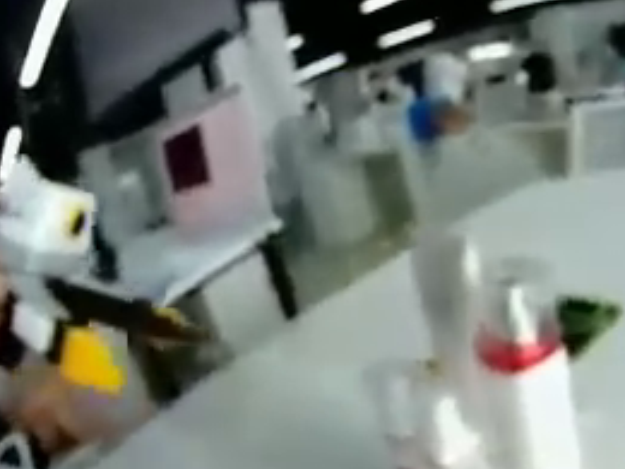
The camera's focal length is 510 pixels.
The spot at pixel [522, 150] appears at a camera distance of 258 centimetres.
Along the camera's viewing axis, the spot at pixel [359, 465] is 38 centimetres out.
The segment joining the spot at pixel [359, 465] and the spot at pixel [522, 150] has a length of 253 centimetres.
